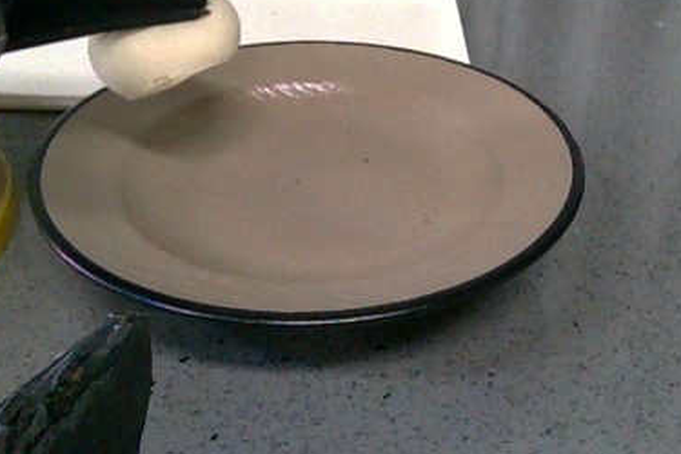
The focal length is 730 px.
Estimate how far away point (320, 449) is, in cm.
22.8
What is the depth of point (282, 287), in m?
0.236
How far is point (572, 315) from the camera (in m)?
0.285
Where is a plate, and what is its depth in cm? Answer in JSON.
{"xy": [318, 182], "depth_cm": 33.2}
